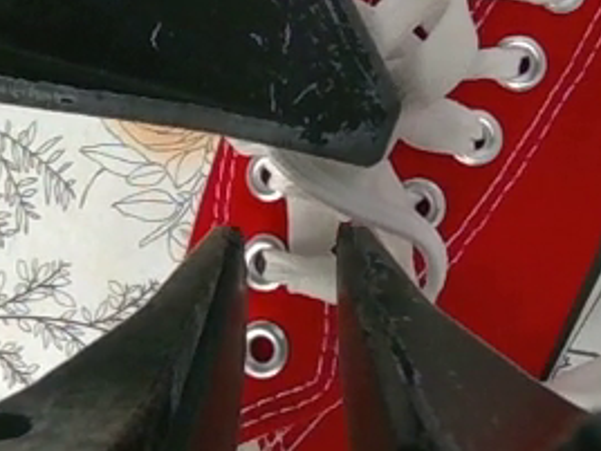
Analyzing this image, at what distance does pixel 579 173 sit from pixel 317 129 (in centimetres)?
5.5

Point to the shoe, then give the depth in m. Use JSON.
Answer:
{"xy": [548, 122], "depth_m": 0.173}

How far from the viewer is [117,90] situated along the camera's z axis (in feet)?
0.432

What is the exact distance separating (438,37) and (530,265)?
0.046m

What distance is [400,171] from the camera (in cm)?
17.4

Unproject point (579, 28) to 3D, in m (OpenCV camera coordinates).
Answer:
(0.050, -0.036, 0.172)

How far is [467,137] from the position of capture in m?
0.172

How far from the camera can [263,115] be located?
144mm

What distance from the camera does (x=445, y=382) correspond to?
0.088 metres

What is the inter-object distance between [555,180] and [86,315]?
13.0 cm

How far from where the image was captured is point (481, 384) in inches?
3.46

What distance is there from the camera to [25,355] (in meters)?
0.258

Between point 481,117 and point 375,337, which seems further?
point 481,117

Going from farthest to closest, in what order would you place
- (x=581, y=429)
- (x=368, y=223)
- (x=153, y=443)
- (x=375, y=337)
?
(x=368, y=223) > (x=375, y=337) > (x=153, y=443) > (x=581, y=429)

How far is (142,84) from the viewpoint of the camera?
0.135 meters

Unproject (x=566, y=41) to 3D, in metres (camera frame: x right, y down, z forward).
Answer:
(0.048, -0.033, 0.172)

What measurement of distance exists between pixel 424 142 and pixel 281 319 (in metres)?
0.040

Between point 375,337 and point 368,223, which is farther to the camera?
point 368,223
